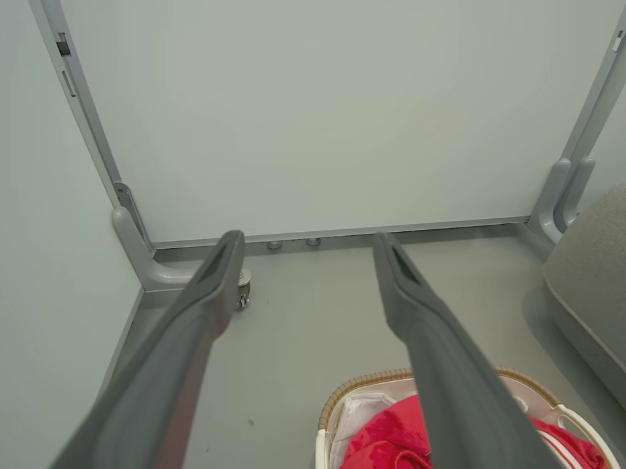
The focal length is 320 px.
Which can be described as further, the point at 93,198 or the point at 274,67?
the point at 274,67

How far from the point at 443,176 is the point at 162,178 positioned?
59.5 centimetres

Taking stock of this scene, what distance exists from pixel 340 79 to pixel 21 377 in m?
0.60

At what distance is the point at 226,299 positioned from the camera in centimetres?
8.6

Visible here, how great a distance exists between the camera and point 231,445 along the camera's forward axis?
18.67 inches

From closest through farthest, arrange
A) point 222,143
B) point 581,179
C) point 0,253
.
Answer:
point 0,253 < point 222,143 < point 581,179

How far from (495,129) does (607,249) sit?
31.0 cm

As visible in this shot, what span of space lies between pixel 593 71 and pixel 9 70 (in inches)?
36.90

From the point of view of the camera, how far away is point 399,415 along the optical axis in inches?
15.30

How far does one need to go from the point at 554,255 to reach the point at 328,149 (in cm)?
45.4

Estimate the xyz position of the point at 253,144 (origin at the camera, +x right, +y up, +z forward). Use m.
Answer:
(-0.114, 0.174, 0.599)

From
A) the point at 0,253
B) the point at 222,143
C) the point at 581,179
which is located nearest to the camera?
the point at 0,253

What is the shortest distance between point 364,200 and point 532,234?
511mm

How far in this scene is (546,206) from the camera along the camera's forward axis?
0.78m

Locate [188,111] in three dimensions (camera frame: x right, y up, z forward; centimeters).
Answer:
(-22.1, 22.0, 54.4)

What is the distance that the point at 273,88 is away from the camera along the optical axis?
1.780 ft

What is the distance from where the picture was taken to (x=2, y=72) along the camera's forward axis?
0.29 m

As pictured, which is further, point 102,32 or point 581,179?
point 581,179

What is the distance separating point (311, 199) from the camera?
697mm

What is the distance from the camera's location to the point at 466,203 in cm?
76.3

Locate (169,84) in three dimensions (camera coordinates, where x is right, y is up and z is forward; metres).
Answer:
(-0.243, 0.255, 0.513)

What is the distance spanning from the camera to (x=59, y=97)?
37.8cm

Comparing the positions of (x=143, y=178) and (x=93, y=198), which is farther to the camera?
(x=143, y=178)
